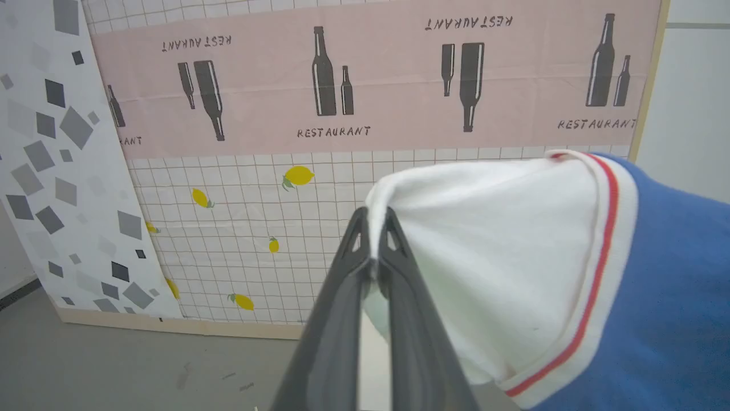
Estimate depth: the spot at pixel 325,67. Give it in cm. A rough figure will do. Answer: 61 cm
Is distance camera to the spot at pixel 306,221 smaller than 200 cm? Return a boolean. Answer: True
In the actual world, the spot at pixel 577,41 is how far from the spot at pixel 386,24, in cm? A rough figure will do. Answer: 39 cm
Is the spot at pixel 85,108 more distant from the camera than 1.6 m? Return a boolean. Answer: False
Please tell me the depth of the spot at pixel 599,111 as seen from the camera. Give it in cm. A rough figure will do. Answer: 60 cm
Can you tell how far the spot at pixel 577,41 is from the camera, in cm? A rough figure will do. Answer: 55 cm
